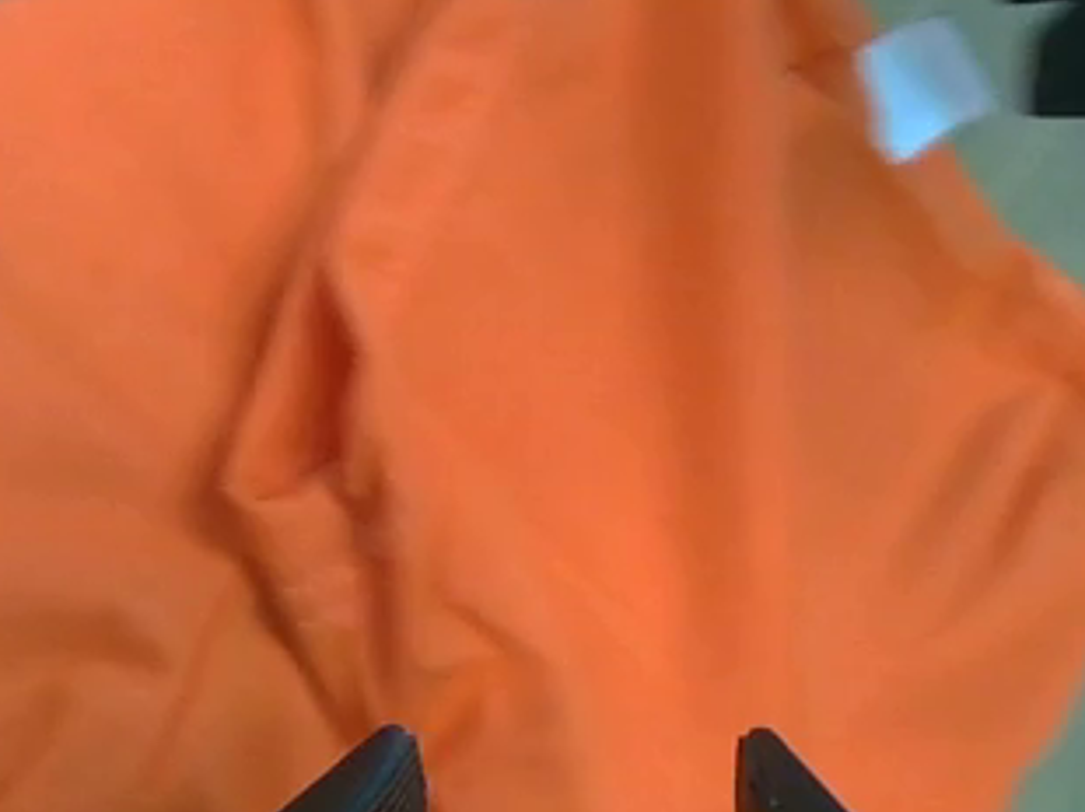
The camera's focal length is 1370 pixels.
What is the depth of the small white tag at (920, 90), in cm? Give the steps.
Physical size ≈ 2.6 cm
Endpoints: (886, 32), (946, 135)
Size in the image = √((946 − 886)² + (135 − 32)²) = 119 px
Depth = focal length × physical size / size in the image = 1370 × 2.6 / 119 = 29.9 cm
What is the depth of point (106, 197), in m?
0.190
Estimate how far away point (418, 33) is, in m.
0.220
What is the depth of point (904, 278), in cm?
28.7
